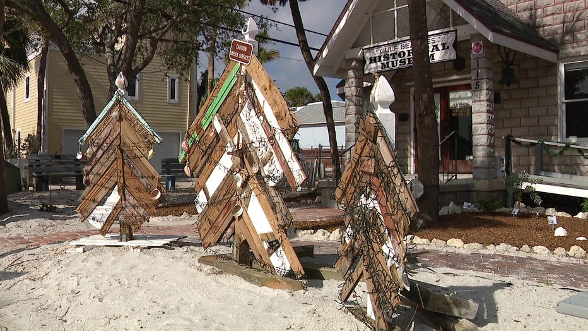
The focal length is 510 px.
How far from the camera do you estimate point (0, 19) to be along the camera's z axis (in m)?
10.3

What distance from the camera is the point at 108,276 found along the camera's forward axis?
522cm

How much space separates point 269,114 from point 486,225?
534 centimetres

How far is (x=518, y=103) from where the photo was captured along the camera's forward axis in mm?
11961

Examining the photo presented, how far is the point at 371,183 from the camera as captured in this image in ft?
12.0

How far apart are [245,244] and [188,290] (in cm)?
91

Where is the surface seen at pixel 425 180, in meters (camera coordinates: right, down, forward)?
(2.20, 0.26, 8.48)

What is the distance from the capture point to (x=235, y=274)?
204 inches

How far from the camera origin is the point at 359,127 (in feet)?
12.4

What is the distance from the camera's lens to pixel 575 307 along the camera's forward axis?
11.3 ft

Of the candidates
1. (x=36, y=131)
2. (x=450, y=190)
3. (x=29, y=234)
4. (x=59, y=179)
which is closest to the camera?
(x=29, y=234)

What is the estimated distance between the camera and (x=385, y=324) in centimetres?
357

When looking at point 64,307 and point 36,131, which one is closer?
point 64,307

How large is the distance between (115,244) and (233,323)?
3.18 m

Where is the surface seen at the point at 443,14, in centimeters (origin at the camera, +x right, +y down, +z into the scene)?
(328, -331, 1110)

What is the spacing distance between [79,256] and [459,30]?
8446 mm

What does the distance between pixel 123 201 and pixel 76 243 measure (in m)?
0.79

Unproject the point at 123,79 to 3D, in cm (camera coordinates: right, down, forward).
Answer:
(-227, -114, 675)

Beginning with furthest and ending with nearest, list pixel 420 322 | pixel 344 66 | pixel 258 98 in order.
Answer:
pixel 344 66
pixel 258 98
pixel 420 322

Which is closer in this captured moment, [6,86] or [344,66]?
[344,66]

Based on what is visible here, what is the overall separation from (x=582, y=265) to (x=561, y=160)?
19.0ft

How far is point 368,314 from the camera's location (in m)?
3.84

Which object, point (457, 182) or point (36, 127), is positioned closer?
point (457, 182)
